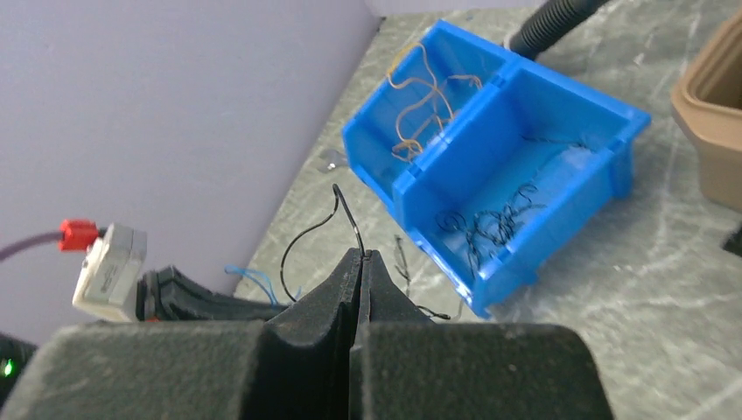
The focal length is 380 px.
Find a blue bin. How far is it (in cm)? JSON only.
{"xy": [524, 166], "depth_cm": 48.4}
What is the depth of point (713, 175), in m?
0.316
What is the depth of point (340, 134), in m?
0.743
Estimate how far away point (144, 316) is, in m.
0.277
